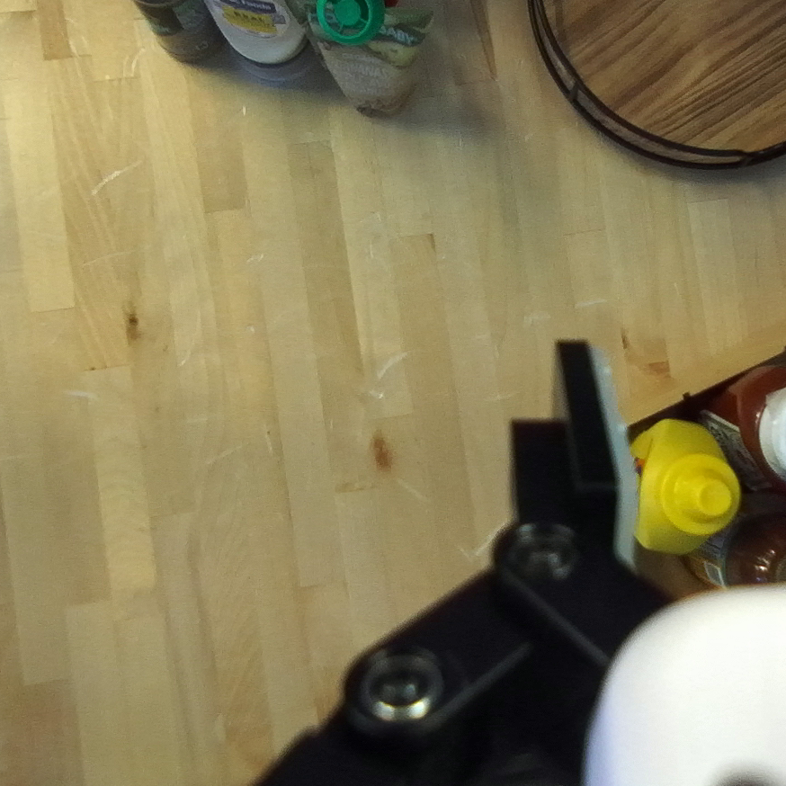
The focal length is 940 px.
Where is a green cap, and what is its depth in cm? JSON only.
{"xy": [352, 1], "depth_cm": 45.5}
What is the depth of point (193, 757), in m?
0.57
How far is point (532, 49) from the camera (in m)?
0.62
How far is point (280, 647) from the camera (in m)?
0.58
